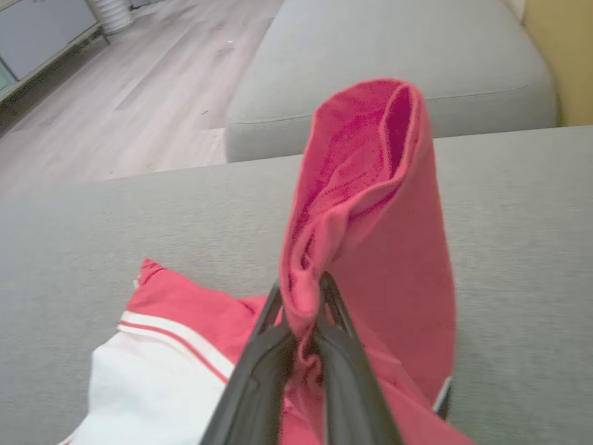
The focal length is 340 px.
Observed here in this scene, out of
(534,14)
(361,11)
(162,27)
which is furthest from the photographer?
(162,27)

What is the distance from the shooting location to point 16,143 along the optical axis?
5.872 feet

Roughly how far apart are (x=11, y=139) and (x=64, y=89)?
1.814ft

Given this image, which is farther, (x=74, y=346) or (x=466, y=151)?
(x=466, y=151)

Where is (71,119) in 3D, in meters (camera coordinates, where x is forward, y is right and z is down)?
(1.817, -1.189, -0.543)

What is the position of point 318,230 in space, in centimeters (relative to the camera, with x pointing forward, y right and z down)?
(9.5, 0.6, 0.2)

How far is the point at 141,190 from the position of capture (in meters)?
0.455

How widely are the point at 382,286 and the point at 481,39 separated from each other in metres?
0.621

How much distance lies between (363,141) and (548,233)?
0.751 feet

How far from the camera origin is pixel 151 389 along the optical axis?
22.3cm

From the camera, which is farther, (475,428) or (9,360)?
(9,360)

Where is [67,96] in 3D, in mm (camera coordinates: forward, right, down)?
(2111, -1401, -767)

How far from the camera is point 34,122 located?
6.371 feet

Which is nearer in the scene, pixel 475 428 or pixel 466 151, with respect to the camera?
pixel 475 428

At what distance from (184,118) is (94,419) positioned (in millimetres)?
1430

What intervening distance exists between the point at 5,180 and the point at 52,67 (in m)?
1.564

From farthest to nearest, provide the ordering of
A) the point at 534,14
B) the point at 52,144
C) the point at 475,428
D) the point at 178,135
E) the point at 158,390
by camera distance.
the point at 52,144, the point at 178,135, the point at 534,14, the point at 158,390, the point at 475,428

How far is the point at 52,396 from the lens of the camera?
261 mm

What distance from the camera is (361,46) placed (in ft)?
2.060

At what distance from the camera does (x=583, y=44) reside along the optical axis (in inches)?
18.62

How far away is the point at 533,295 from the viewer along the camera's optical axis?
0.226 metres

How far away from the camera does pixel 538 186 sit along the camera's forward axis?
0.298 meters

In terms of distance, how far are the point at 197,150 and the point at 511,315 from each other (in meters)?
1.211
